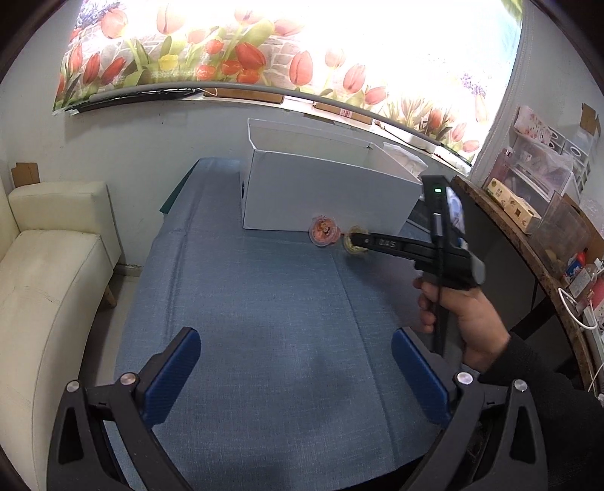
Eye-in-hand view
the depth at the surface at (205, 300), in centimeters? 23.1
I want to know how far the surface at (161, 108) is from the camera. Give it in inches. 17.6
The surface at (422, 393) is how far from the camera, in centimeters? 7.3
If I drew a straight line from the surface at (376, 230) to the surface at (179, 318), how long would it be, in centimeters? 33.7
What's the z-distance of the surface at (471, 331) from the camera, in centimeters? 17.5
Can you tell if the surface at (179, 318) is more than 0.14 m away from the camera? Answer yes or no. Yes
